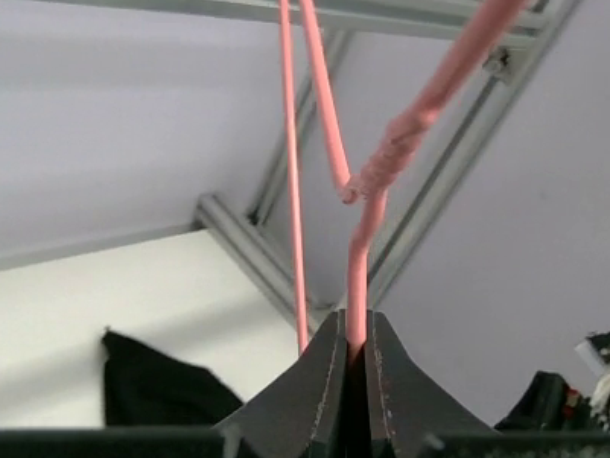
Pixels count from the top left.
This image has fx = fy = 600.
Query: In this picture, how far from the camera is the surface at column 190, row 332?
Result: 769 millimeters
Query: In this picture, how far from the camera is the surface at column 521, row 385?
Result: 723 millimeters
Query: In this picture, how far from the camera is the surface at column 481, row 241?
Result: 733 millimeters
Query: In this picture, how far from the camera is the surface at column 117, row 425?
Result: 622 millimeters
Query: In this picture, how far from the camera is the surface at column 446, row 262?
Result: 774 millimeters
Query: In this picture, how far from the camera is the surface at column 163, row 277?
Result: 824 millimeters
